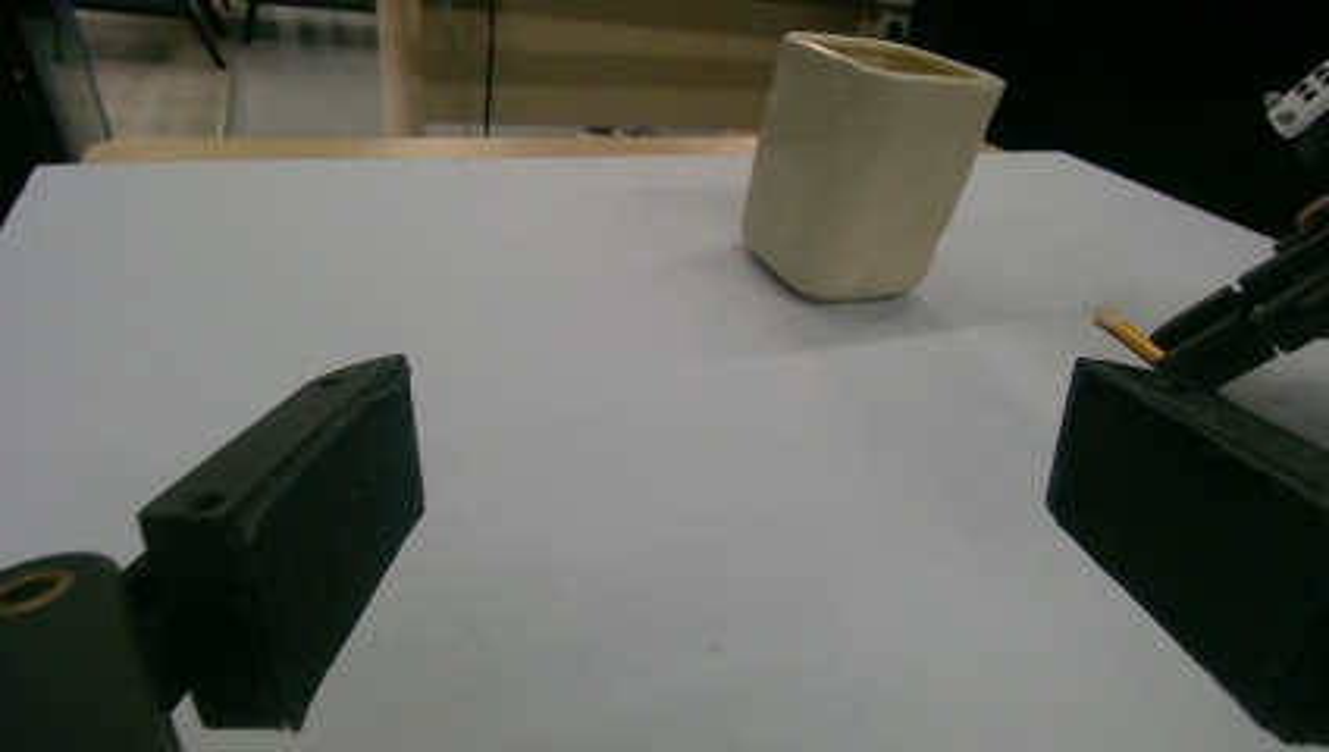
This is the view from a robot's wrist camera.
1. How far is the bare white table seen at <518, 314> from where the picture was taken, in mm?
I'd estimate 288 mm.
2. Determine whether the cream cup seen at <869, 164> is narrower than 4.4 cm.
Nope.
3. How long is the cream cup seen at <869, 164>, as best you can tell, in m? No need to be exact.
Probably 0.14 m.
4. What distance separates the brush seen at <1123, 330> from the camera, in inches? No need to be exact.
Its depth is about 14 in.
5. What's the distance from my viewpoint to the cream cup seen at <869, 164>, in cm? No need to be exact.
It's 29 cm away.
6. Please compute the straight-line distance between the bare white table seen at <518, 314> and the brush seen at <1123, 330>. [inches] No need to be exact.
Looks like 12 in.
